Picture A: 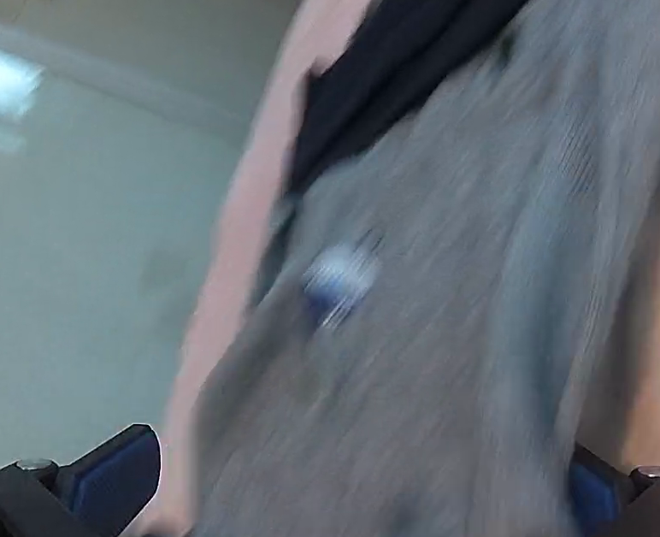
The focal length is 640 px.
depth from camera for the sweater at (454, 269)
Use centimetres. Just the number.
22.5
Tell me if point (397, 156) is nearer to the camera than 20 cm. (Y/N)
N
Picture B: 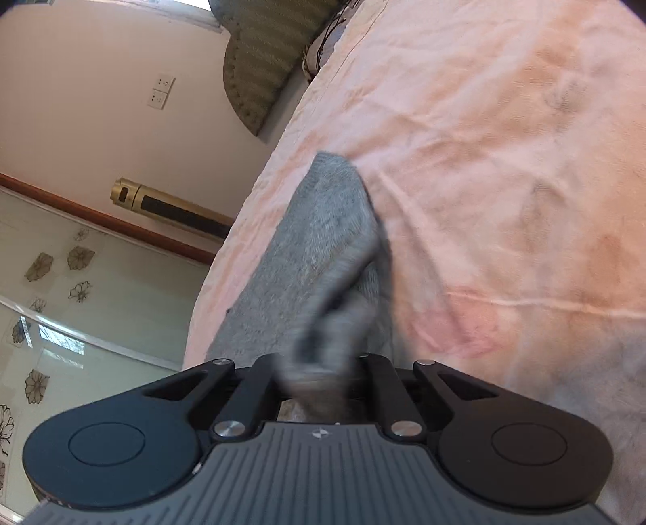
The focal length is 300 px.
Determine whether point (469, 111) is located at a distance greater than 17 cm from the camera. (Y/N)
N
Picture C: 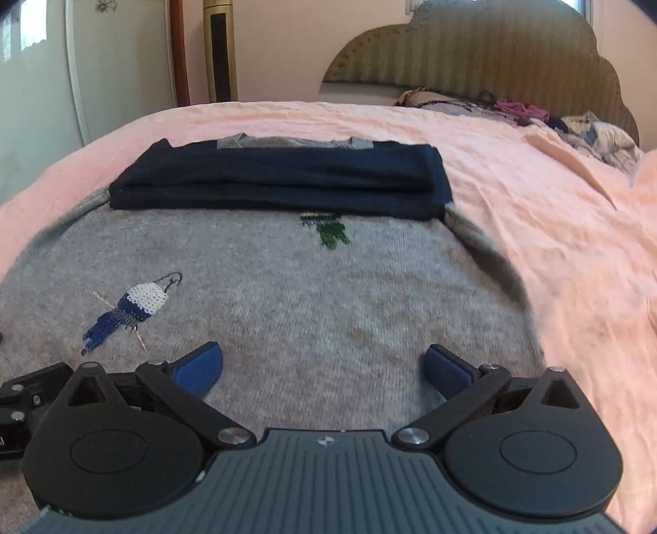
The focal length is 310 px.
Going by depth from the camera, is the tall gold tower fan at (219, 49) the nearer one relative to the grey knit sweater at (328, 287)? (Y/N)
N
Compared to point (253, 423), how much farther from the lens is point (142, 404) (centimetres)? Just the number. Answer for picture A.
57.2
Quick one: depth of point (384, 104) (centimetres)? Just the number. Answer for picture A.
34.9
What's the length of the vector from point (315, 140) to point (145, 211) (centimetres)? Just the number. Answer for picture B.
112.8
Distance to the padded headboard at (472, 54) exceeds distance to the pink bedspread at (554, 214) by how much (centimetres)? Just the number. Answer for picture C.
76.6
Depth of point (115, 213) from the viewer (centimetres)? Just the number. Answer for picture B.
134.1
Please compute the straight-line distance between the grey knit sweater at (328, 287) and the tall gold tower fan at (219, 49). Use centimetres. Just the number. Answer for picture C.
130.9
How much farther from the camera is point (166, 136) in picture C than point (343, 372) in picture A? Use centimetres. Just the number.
18.0
